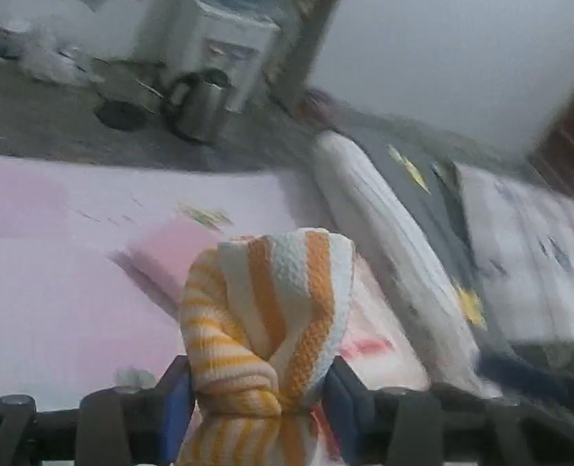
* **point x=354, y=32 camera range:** 73.4 inches.
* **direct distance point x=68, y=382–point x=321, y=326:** 11.7 inches.
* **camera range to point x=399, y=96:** 85.1 inches.
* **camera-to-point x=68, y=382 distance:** 13.7 inches.
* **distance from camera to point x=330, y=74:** 78.0 inches.
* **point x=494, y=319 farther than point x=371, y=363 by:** 3.1 inches.
